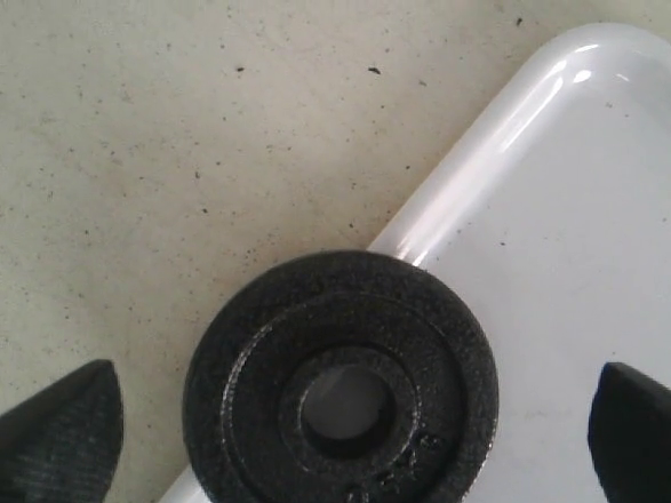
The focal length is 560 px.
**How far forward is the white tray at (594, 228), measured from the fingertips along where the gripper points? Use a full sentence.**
For the fingertips to be even with the white tray at (594, 228), the arm must advance 7.6 cm.

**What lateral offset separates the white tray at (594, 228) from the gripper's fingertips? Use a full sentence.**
The off-center distance of the white tray at (594, 228) from the gripper centerline is 7.8 cm to the right.

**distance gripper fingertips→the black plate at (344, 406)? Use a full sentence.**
The distance separating the black plate at (344, 406) from the fingertips is 5.8 cm.

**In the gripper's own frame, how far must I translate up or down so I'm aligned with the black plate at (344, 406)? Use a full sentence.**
The gripper's vertical error to the black plate at (344, 406), expressed in its own frame, is 3.5 cm down.

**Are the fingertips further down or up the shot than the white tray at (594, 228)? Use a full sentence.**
The fingertips are further down in the shot.

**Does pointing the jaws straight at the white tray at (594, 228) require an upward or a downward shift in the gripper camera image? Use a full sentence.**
Seen from the hand camera, aiming at the white tray at (594, 228) calls for a shift up.

